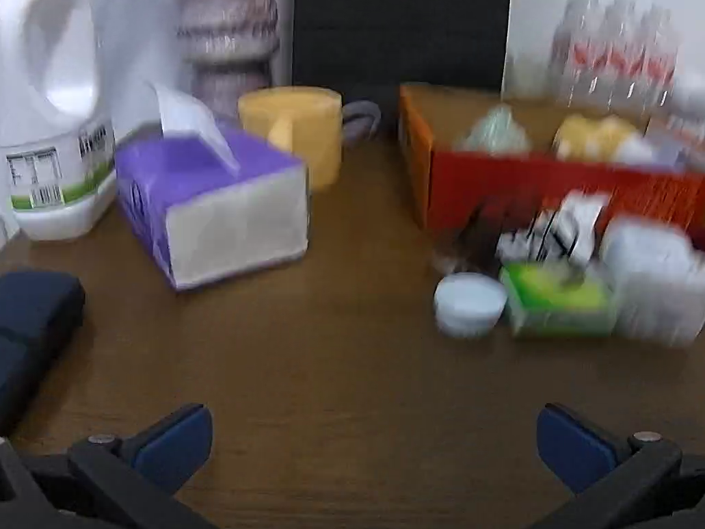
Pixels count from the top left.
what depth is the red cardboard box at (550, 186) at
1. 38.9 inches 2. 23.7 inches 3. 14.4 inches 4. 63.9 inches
3. 14.4 inches
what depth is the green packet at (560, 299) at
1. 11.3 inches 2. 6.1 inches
1. 11.3 inches
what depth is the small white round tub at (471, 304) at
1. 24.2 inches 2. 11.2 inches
2. 11.2 inches
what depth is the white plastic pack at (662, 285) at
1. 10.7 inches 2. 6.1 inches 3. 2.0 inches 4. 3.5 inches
1. 10.7 inches
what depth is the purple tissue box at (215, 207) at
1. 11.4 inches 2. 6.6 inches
1. 11.4 inches
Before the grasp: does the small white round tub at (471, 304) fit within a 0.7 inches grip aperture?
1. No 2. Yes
1. No
